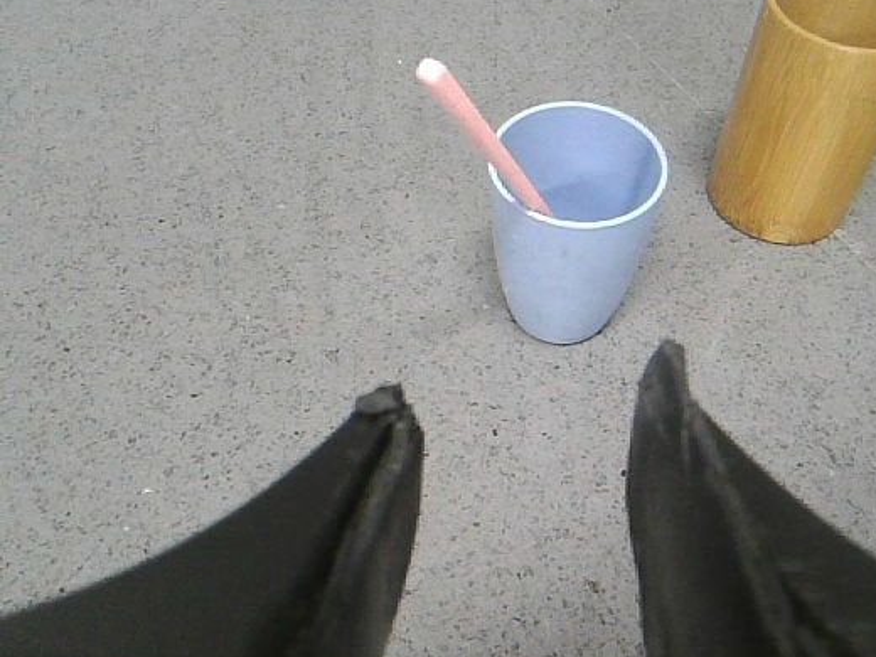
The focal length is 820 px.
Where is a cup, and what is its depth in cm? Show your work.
Position in the image: (597, 165)
Edge pixels: (539, 338), (594, 105)
Size in pixels = √((594 − 539)² + (338 − 105)²) = 239 px
Physical size ≈ 11.8 cm
Distance from the camera = focal length × physical size ÷ size in pixels = 820 × 11.8 ÷ 239 = 40.5 cm
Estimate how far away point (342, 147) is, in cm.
51.0
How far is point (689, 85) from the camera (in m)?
0.57
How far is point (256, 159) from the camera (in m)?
0.50
